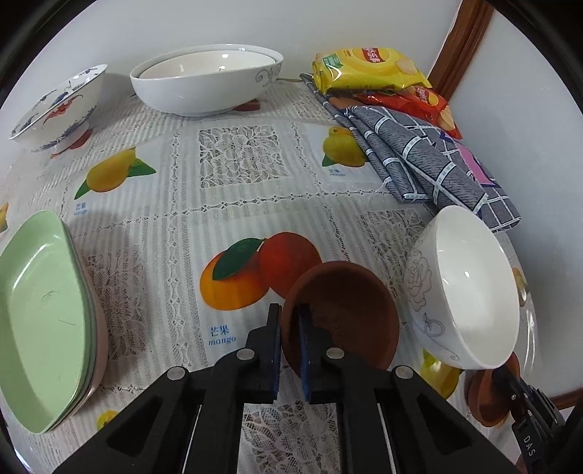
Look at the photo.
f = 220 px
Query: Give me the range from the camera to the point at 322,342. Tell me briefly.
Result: Maybe 0.086 metres.
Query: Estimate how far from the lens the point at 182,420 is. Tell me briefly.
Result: Around 0.051 metres.
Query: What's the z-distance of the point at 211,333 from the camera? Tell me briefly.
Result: Estimated at 0.122 metres.
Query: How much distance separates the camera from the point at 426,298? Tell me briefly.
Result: Close to 0.107 metres.
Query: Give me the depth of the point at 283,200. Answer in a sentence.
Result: It's 0.176 metres away.
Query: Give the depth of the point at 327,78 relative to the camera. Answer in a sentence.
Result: The point at 327,78 sits about 0.249 metres away.
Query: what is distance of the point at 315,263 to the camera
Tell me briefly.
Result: 0.155 metres from the camera.
